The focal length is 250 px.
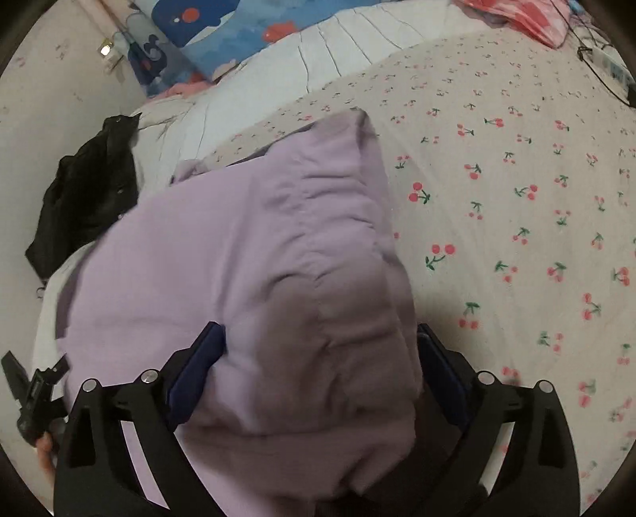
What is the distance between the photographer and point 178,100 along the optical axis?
56.1cm

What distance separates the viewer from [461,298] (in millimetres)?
108

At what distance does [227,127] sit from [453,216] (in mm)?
416

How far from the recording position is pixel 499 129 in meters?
0.134

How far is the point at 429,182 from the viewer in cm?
14.4

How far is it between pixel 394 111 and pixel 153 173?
56.4 cm

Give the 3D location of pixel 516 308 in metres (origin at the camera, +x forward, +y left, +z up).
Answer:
(0.092, -0.100, -0.023)

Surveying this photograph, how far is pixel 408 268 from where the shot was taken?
0.128 m

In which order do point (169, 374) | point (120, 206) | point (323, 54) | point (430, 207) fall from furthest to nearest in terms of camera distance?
point (120, 206) > point (323, 54) > point (430, 207) > point (169, 374)

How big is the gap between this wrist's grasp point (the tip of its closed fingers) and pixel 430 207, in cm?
9.8

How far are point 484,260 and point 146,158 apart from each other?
2.363ft

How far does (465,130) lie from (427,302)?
0.142m

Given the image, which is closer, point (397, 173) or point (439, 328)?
point (439, 328)

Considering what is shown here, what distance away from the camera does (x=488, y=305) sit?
3.94 inches

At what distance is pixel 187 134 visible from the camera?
1.482 ft

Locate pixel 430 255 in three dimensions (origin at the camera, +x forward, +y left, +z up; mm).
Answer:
(125, -62, 3)

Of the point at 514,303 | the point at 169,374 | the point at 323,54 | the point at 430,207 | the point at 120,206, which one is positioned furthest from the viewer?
the point at 120,206

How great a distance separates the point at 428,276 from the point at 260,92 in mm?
443

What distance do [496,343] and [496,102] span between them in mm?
209

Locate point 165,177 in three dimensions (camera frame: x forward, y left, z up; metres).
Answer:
(0.451, 0.332, 0.184)

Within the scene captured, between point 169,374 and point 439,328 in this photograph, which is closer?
point 169,374

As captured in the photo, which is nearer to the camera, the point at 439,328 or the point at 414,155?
the point at 439,328

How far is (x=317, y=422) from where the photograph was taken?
0.258ft

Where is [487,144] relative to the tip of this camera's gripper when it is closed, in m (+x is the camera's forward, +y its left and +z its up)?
(0.006, -0.126, 0.123)

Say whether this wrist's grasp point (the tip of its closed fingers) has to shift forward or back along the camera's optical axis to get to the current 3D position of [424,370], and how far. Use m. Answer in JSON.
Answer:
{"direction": "back", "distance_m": 0.040}

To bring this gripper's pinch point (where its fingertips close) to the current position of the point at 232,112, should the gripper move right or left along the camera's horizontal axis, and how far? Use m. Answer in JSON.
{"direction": "left", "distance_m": 0.161}

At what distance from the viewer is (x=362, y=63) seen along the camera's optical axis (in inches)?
11.26
